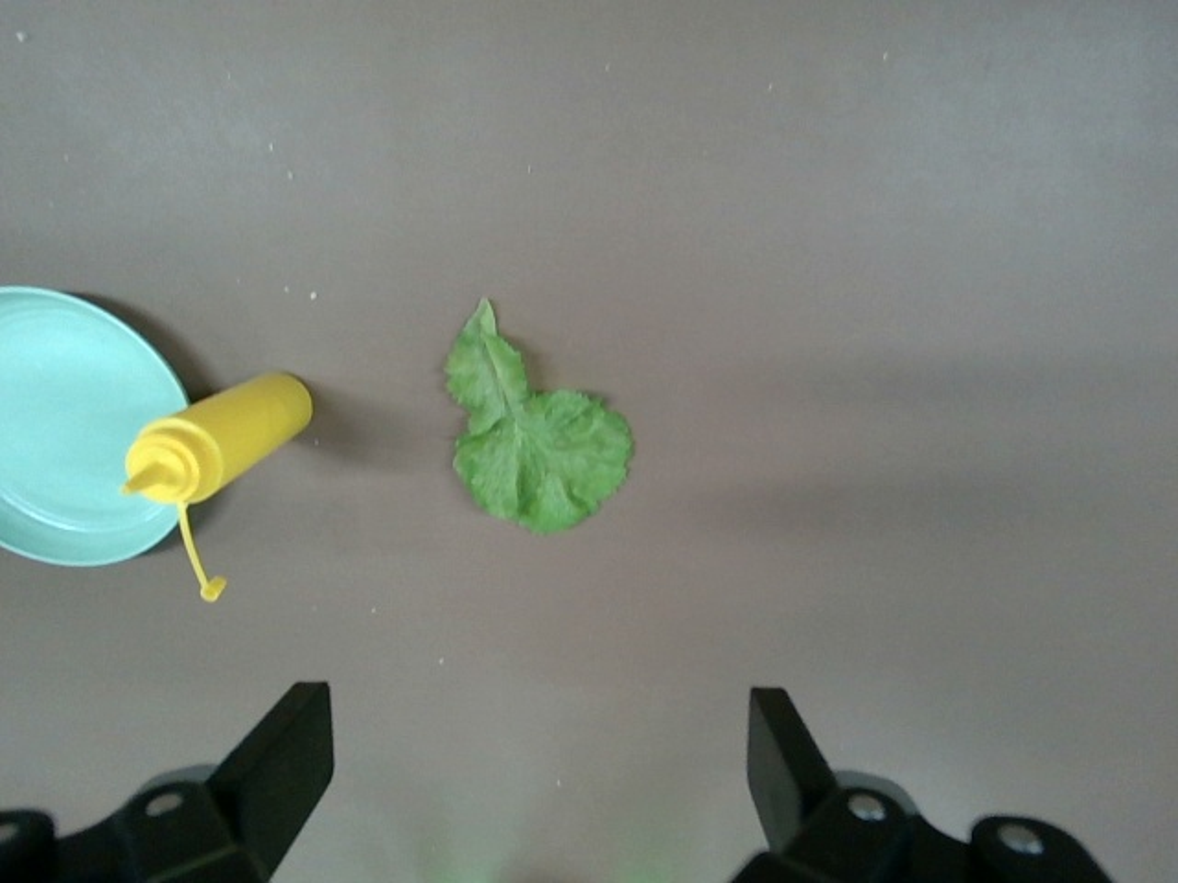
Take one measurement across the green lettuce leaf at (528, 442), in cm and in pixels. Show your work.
Actual size ≈ 14.5 cm
Edges: (446, 371), (599, 503)
Size in pixels = sqrt((599 - 446)^2 + (503 - 371)^2) = 202 px
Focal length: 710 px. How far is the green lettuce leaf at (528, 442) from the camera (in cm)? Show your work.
Depth = focal length * actual size / size in pixels = 710 * 14.5 / 202 = 51.0 cm
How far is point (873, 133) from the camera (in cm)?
45.4
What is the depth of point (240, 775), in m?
0.114
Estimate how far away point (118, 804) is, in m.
0.610
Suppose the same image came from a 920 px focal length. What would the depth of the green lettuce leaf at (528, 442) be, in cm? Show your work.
Depth = focal length * actual size / size in pixels = 920 * 14.5 / 202 = 66.0 cm
